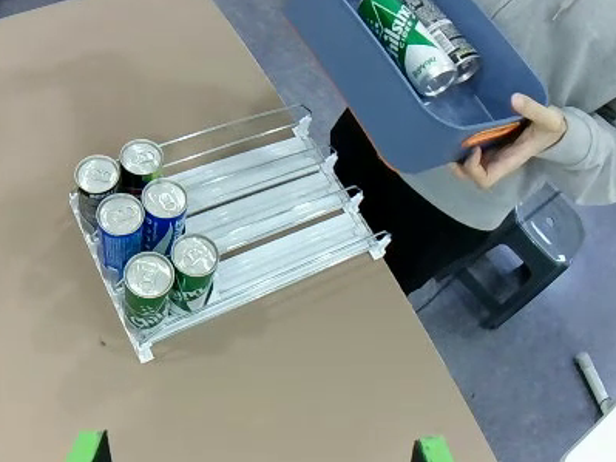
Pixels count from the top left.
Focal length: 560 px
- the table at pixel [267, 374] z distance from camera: 26.6 in.
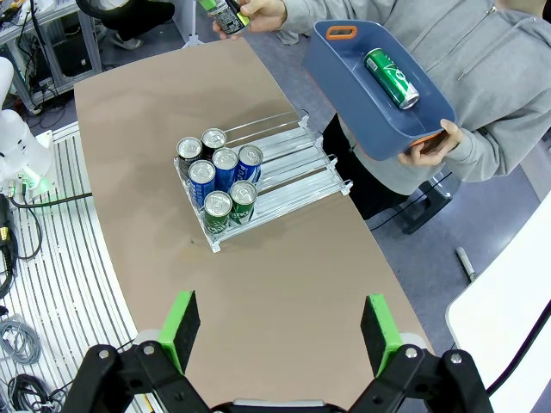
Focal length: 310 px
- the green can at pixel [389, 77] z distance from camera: 21.5 in.
